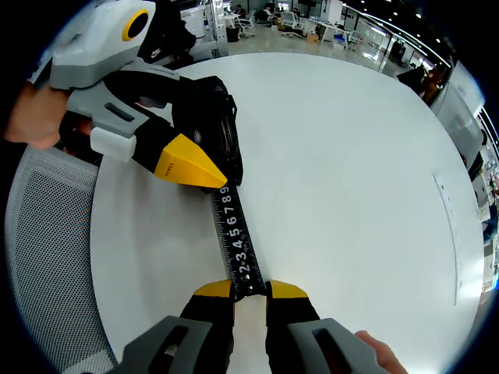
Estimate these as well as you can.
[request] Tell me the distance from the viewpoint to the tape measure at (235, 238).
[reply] Approximately 11.4 centimeters.
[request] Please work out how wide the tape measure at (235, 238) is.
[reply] Approximately 2.2 centimeters.
